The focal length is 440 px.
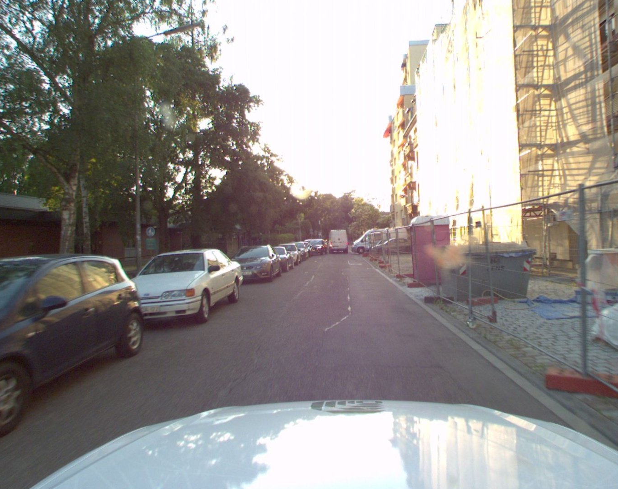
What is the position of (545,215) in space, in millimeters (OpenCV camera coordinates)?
(9667, -1155, 17288)

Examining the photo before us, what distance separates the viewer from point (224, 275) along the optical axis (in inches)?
407

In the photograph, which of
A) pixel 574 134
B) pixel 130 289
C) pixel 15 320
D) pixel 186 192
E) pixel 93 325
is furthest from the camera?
pixel 186 192

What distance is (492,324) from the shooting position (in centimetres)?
662

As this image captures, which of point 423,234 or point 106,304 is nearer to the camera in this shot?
point 106,304

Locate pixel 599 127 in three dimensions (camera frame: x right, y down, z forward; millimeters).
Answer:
(8318, -3292, 11909)

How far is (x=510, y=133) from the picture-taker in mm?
14874

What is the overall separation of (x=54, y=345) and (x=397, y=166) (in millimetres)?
62586

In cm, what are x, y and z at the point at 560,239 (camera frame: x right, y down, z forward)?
(1009, -21, 1694)

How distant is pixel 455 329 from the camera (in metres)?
7.41

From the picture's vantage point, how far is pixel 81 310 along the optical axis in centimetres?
510

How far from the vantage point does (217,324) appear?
838cm

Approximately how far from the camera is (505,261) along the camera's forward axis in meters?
9.86

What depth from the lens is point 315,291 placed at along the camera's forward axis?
42.5 feet

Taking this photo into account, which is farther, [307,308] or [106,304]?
[307,308]

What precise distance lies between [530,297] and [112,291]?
8.55 m

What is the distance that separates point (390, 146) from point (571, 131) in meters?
61.2

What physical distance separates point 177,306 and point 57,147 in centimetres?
712

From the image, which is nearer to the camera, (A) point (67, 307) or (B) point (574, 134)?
(A) point (67, 307)

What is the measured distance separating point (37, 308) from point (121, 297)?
1629mm

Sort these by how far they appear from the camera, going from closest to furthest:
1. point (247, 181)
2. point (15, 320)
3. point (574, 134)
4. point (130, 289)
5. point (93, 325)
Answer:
point (15, 320)
point (93, 325)
point (130, 289)
point (574, 134)
point (247, 181)

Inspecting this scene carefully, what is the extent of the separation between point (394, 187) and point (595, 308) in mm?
66360

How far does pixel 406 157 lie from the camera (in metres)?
50.2
